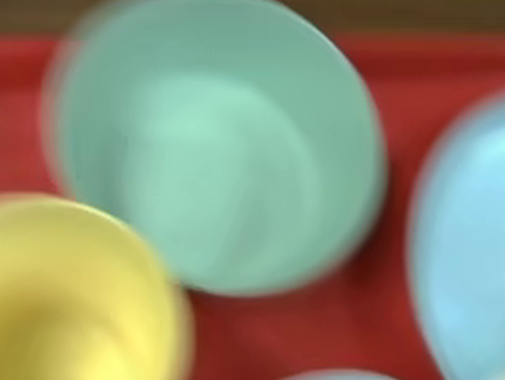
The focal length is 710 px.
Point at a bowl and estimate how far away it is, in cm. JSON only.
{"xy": [215, 129], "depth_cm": 30.2}
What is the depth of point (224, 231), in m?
0.293
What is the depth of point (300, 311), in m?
0.296
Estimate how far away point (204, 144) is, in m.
0.299
